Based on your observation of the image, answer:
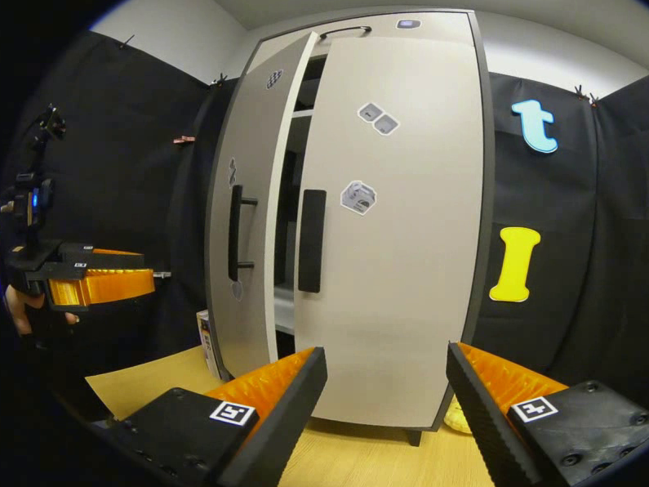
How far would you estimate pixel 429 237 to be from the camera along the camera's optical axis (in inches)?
12.79

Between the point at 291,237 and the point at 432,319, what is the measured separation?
522 mm

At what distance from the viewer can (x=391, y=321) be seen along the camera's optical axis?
35.1 centimetres

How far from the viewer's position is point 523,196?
715 millimetres

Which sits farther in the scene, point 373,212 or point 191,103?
point 191,103

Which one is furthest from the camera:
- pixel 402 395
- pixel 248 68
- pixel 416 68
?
pixel 248 68

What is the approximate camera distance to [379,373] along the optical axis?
0.366 m

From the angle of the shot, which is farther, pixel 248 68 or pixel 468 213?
pixel 248 68

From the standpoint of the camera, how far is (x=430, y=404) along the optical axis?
1.148ft

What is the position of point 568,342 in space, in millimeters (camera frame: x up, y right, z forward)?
(-501, 963, 643)

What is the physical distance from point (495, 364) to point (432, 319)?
258 millimetres

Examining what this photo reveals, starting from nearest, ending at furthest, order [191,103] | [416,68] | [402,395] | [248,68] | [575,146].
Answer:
[416,68]
[402,395]
[248,68]
[575,146]
[191,103]

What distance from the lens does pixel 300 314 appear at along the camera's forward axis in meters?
0.385

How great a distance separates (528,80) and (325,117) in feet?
3.433

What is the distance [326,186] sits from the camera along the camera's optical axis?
0.355 meters

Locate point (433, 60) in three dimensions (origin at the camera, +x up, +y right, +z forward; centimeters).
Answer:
(33.7, 15.6, 29.5)

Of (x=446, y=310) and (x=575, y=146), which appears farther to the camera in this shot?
(x=575, y=146)

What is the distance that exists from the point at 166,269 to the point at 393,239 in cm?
114.0

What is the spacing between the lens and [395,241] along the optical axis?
337 mm

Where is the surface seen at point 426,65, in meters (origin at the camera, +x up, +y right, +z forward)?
(0.323, 0.144, 0.300)

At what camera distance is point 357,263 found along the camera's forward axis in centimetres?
35.4

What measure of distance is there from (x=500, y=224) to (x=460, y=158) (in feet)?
2.080

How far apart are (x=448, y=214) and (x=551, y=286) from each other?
0.811 metres
